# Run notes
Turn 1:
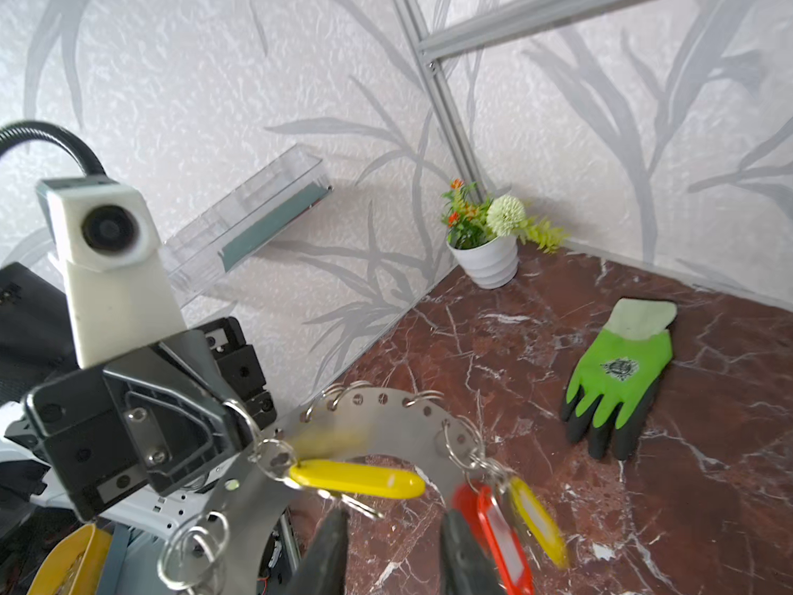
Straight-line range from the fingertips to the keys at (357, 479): 4.2 centimetres.
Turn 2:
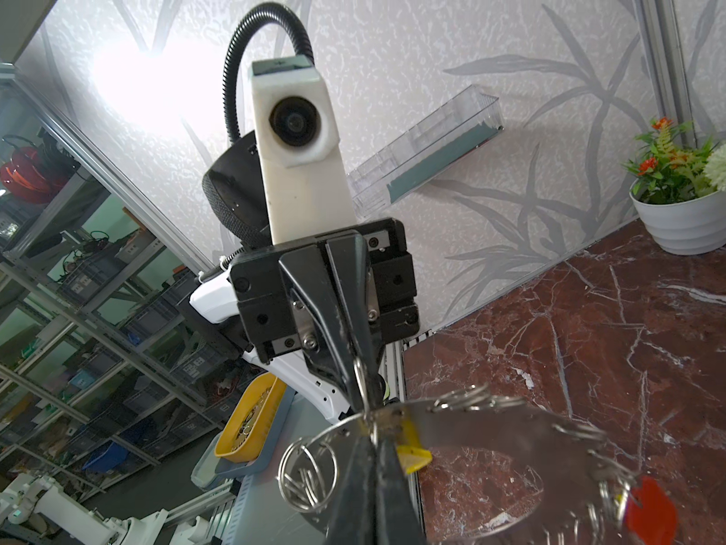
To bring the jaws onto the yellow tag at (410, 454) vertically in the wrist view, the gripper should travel 1.8 centimetres down.
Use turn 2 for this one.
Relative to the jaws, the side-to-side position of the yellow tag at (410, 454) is 1.6 centimetres right.
